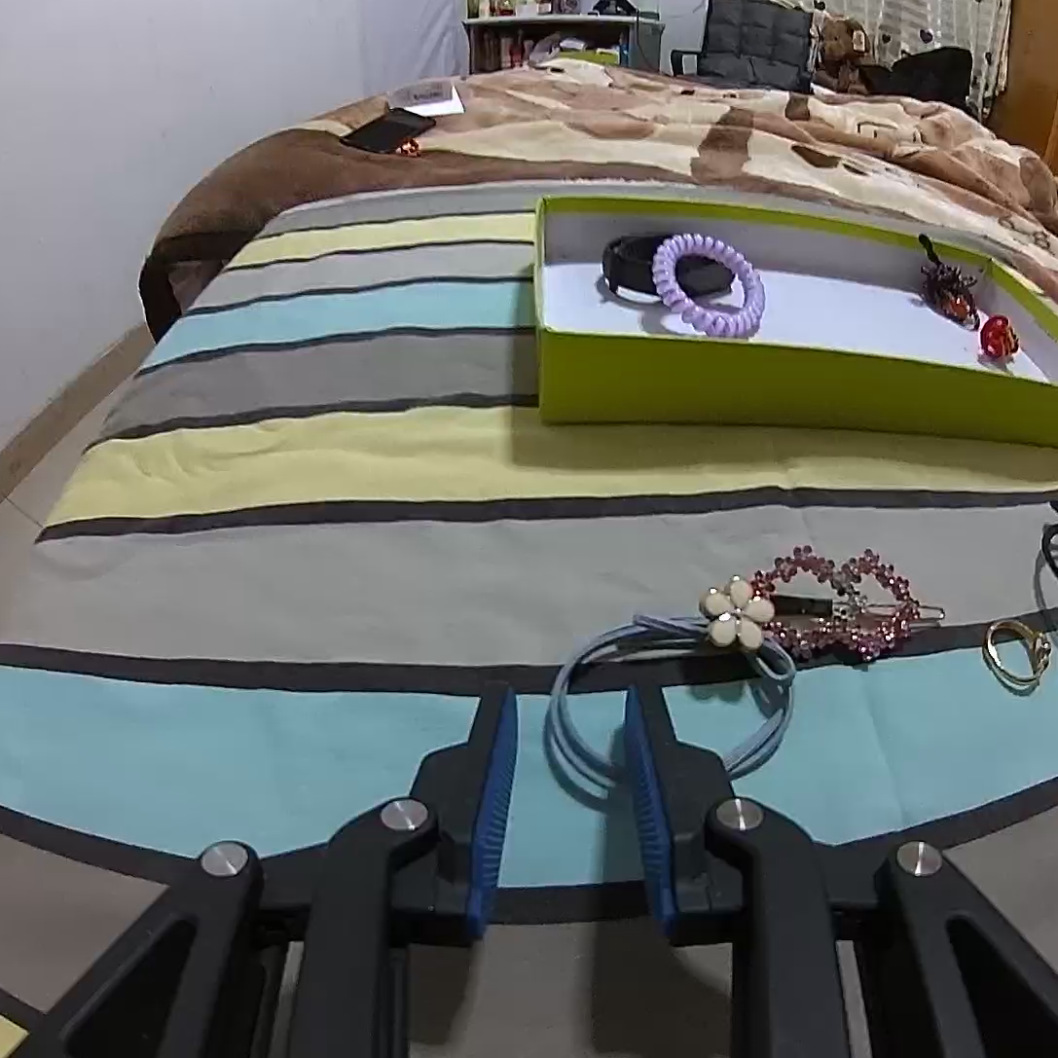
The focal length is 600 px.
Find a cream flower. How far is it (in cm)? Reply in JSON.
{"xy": [741, 616], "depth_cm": 13.0}
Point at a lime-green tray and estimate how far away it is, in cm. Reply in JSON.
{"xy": [627, 352], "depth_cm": 16.8}
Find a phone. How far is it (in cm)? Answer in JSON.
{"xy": [383, 133], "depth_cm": 66.8}
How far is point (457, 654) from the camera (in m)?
0.14
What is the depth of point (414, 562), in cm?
15.4
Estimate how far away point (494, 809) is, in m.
0.09
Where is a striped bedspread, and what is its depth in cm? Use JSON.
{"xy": [324, 524], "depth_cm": 16.1}
